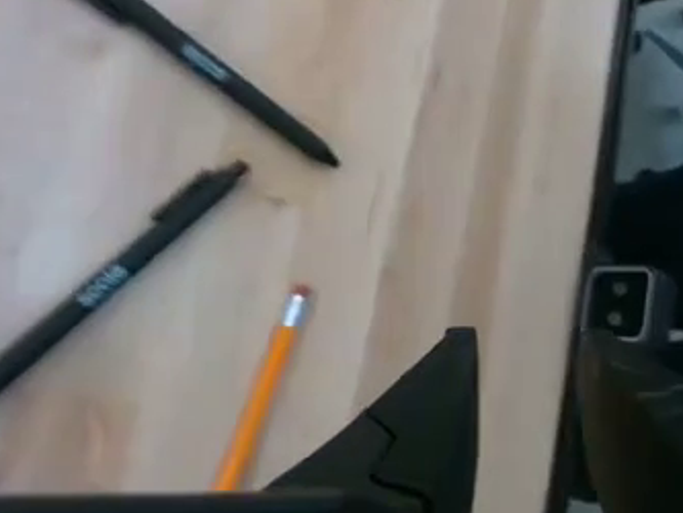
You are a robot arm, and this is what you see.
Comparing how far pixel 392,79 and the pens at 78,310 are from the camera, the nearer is the pens at 78,310.
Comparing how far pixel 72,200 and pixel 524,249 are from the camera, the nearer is pixel 72,200.
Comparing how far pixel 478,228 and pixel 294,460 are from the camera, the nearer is pixel 294,460.
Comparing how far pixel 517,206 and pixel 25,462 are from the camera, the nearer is pixel 25,462.
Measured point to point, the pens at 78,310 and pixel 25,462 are 0.051 meters apart.
